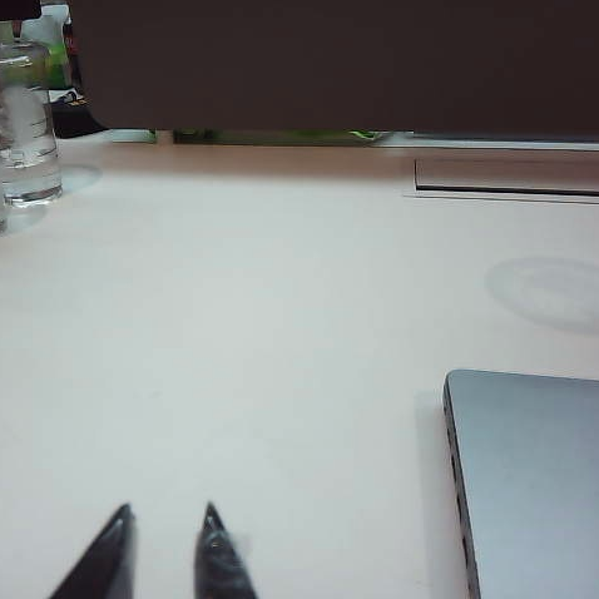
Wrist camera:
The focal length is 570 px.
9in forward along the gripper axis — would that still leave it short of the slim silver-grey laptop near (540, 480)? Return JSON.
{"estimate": false}

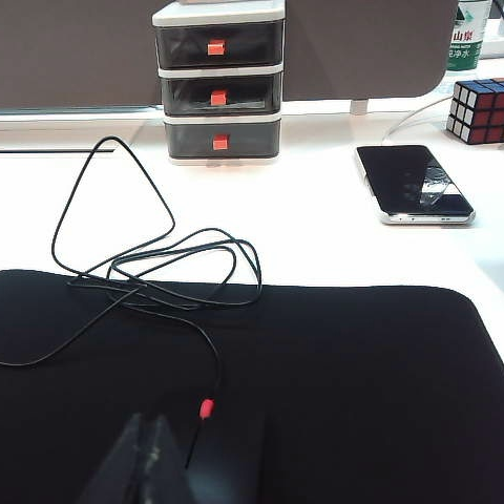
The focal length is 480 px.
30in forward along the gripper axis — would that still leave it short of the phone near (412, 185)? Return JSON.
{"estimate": false}

